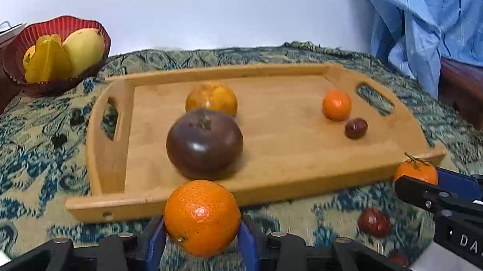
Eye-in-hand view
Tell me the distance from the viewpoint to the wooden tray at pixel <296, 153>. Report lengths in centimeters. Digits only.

28.2

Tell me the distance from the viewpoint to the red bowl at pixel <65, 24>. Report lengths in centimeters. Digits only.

55.7

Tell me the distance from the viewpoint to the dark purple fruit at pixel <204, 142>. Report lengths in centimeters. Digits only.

23.2

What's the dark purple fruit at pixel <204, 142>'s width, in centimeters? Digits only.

5.8

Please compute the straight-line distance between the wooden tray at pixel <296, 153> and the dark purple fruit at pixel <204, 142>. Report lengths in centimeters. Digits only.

10.4

